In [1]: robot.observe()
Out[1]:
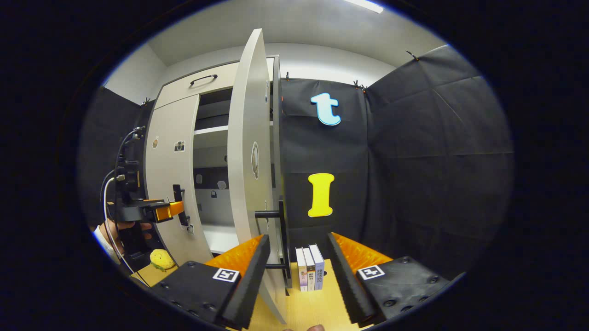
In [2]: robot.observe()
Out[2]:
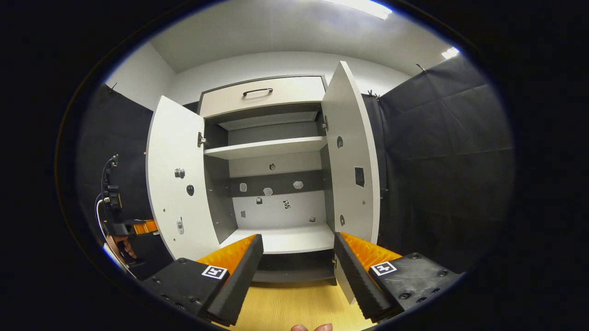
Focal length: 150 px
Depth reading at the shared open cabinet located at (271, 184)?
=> 0.758 m
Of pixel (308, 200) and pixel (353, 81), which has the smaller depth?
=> Pixel (353, 81)
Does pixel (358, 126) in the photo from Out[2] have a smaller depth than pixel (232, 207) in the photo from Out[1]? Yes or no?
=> No
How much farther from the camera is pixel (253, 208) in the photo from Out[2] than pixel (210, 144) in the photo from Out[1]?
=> 0.192 m
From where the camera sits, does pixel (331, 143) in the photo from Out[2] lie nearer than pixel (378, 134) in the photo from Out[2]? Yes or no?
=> Yes
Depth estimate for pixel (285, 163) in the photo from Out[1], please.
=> 0.826 m
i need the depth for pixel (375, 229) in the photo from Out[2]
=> 0.220 m
